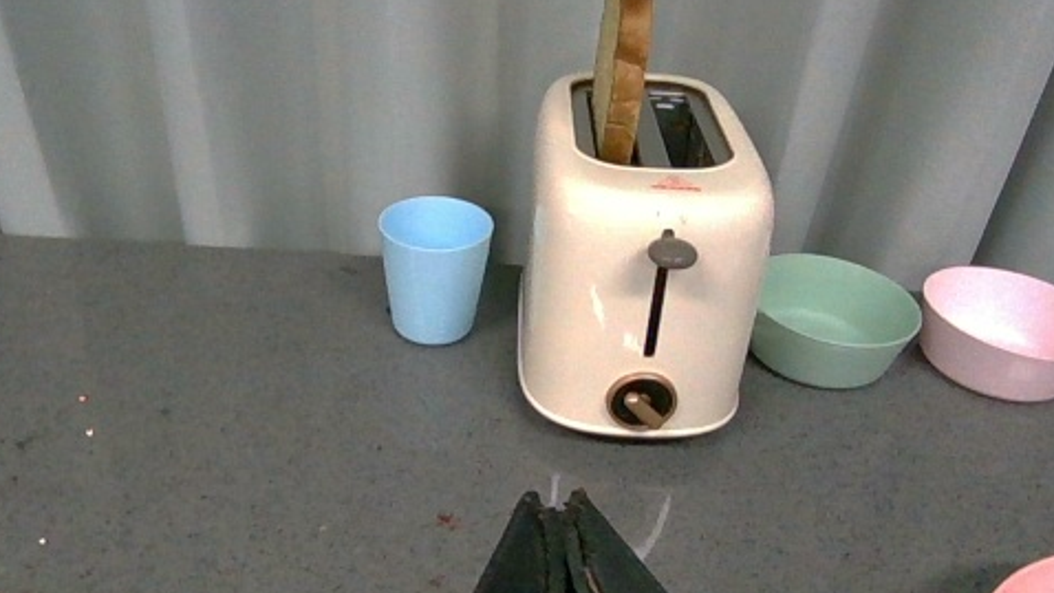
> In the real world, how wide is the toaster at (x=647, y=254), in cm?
12.8 cm
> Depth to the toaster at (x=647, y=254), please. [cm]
45.3 cm
